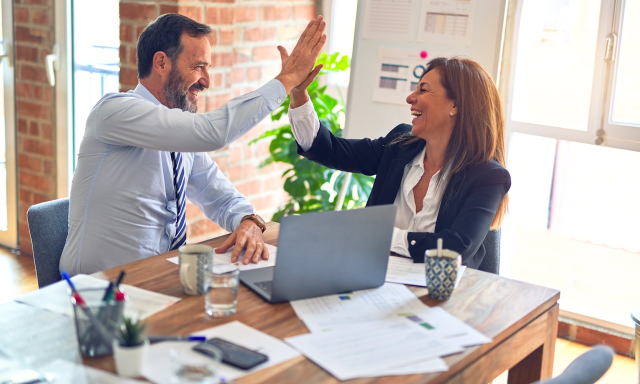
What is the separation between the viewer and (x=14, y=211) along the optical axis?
3.82 meters

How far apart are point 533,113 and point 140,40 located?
189 centimetres

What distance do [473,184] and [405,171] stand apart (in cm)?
27

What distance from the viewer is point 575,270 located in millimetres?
3553

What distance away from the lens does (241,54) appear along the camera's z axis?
10.9 ft

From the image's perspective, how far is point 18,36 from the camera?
3.61 m

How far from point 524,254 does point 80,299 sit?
10.2 feet

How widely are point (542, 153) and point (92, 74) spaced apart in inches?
100

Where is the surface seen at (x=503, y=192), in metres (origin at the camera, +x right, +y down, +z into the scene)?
(0.54, 0.00, 1.98)

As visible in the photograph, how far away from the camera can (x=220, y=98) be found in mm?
3158

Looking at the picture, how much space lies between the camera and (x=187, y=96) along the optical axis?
2.12m

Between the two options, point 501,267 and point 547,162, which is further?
point 547,162

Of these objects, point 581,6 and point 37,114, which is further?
point 37,114

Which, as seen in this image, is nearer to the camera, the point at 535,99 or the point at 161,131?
the point at 161,131

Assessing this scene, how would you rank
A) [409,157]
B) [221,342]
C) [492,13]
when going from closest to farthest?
[221,342] → [409,157] → [492,13]

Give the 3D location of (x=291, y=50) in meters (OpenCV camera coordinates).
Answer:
(-0.16, -0.79, 3.73)

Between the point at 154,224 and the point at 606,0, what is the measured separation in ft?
6.59

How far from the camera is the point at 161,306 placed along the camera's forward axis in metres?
1.36

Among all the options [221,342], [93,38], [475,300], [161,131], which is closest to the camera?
[221,342]

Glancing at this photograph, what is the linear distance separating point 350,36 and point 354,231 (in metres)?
2.48

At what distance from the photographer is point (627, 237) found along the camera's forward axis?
11.8ft

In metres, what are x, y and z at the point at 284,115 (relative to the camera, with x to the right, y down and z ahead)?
(-0.20, -0.43, 3.73)

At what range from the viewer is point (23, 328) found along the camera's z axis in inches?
49.4
